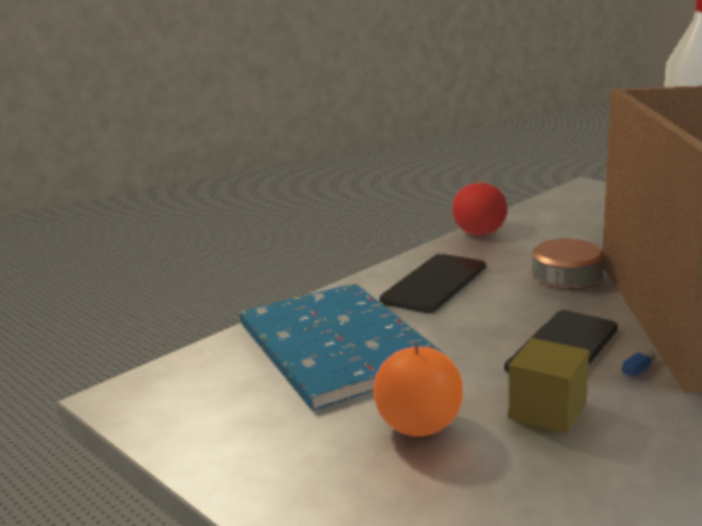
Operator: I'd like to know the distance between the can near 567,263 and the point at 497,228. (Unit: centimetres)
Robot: 18.9
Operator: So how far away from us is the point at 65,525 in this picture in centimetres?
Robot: 156.6
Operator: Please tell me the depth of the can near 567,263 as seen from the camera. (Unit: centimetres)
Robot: 89.6
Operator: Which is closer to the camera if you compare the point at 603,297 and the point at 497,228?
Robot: point at 603,297
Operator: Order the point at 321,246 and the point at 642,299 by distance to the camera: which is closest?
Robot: point at 642,299
